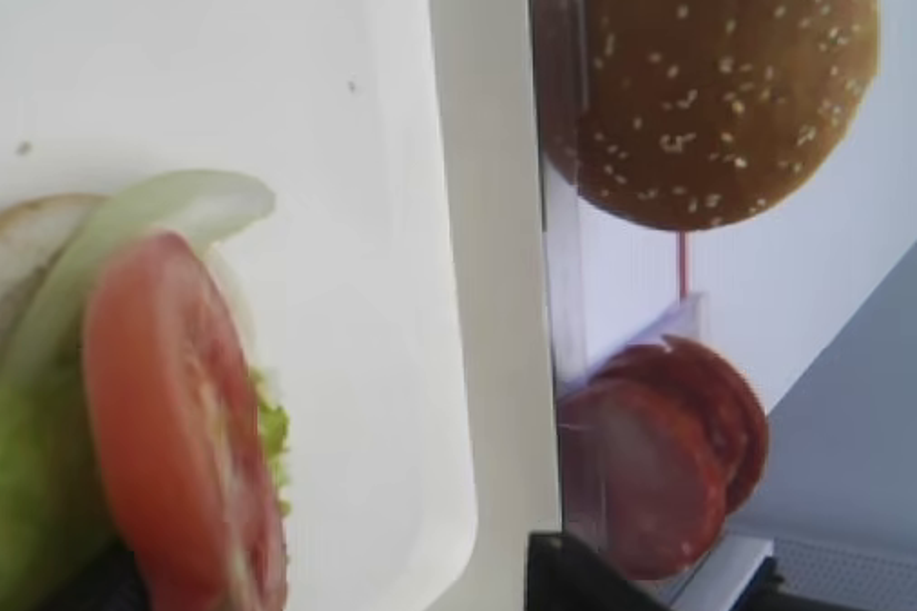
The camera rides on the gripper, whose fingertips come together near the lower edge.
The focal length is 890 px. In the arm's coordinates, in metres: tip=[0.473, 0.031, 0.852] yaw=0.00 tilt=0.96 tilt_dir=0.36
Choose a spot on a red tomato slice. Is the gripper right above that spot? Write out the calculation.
Red tomato slice: at (183, 524)
Spot straight below the gripper: (52, 534)
Offset right in the image ≈ -0.023 m, after correcting for the viewing angle (in raw pixels, the point is right of the landing spot)
Offset up in the image ≈ 0.013 m
Image right, in the arm's axes = (cos(yaw), sin(yaw)) = (cos(0.00), sin(0.00)) = (1.000, 0.000)
Image up, in the arm's axes = (-sin(yaw), cos(yaw)) = (0.000, 1.000)
Move = offset right × image right + offset up × image up = -0.023 × (1.000, 0.000) + 0.013 × (0.000, 1.000) = (-0.023, 0.013) m
New position = tip + move = (0.473, 0.031) + (-0.023, 0.013) = (0.450, 0.044) m
Length of the move = √((-0.023)² + 0.013²) = 0.026 m
Lined up (within 0.02 m)? 0.026 ≥ 0.02, so no
